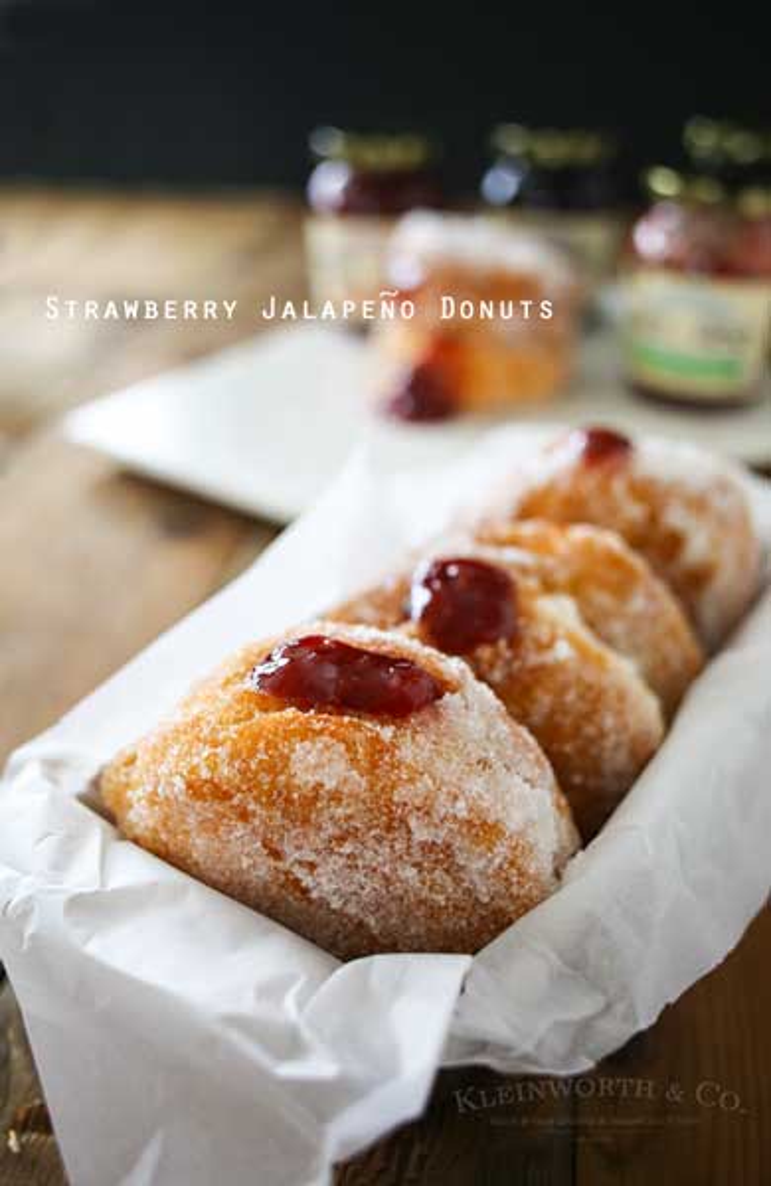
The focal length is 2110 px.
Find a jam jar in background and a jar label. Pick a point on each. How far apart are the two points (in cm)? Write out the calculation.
Jam jar in background: pixel (362, 208), depth ≈ 103.7 cm
Jar label: pixel (346, 255), depth ≈ 104.8 cm
Offset across the image ≈ 2.3 cm
Depth offset = 104.8 − 103.7 = 1.1 cm
Distance = √(offset across the image² + depth offset²) = √(2.3² + 1.1²) = 2.5 cm
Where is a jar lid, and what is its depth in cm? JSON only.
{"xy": [374, 149], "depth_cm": 104.5}
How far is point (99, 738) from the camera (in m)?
0.647
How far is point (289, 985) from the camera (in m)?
0.575
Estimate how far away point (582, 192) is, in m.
1.036
